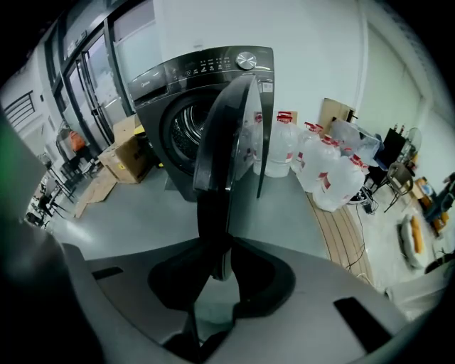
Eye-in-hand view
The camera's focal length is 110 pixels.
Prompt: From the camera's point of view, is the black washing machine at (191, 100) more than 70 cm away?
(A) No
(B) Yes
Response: (A) No

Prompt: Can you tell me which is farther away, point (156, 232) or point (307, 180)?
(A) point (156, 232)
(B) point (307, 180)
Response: (B) point (307, 180)

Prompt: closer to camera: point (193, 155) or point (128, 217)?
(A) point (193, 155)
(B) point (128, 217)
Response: (A) point (193, 155)

